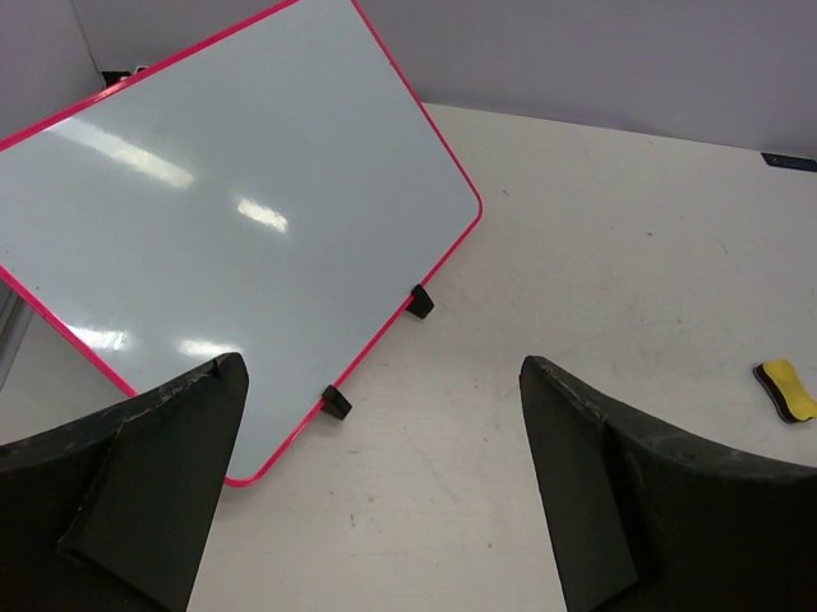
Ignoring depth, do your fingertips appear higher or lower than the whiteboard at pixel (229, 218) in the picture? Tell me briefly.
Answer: In the picture, the fingertips appear lower than the whiteboard at pixel (229, 218).
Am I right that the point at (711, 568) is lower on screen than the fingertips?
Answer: Yes.
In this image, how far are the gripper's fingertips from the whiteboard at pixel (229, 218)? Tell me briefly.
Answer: Around 12.5 inches, I'd say.
